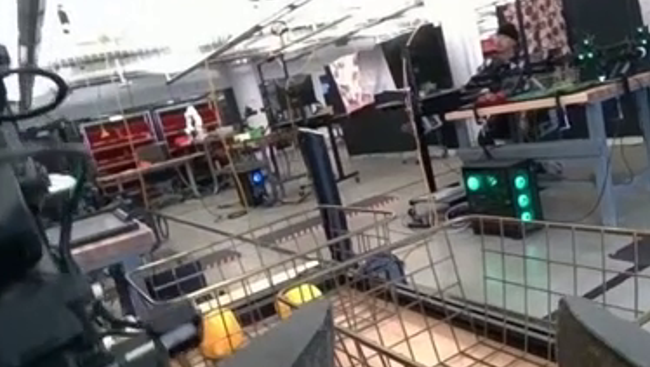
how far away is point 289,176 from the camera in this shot 5916 mm
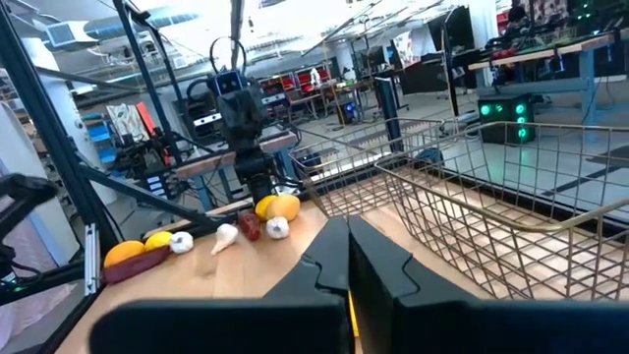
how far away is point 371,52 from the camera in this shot 5542 mm
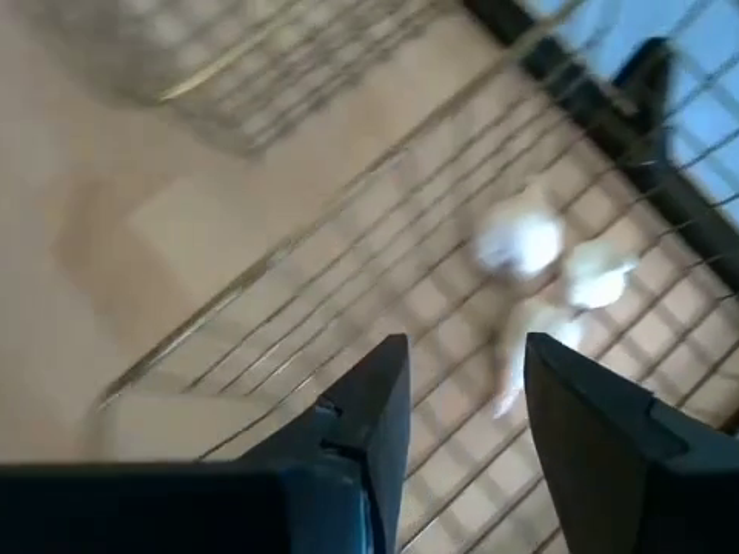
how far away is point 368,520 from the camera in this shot 66 mm
